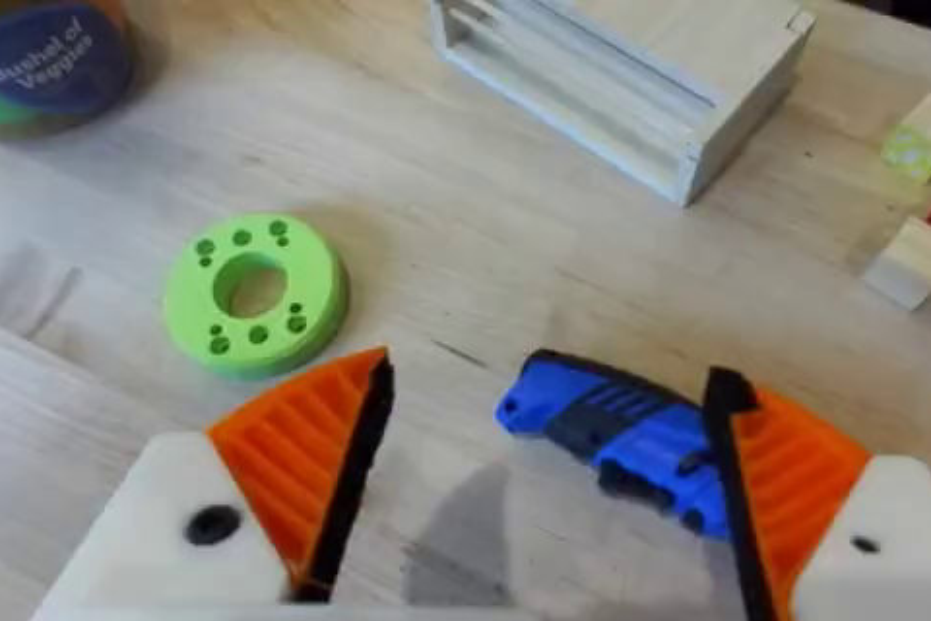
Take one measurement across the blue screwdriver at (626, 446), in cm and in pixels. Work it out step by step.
Physical size ≈ 5.1 cm
Opposite edges: (606, 488), (656, 385)
Size in the image = √((656 - 606)² + (488 - 385)²) = 114 px
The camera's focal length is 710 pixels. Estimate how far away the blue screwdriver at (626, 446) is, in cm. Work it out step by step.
Distance = focal length · physical size / size in the image = 710 · 5.1 / 114 = 31.8 cm
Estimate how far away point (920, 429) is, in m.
0.344
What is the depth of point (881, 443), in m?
0.343
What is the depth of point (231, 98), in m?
0.430
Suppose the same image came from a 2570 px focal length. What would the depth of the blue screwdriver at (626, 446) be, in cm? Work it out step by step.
Distance = focal length · physical size / size in the image = 2570 · 5.1 / 114 = 115.0 cm
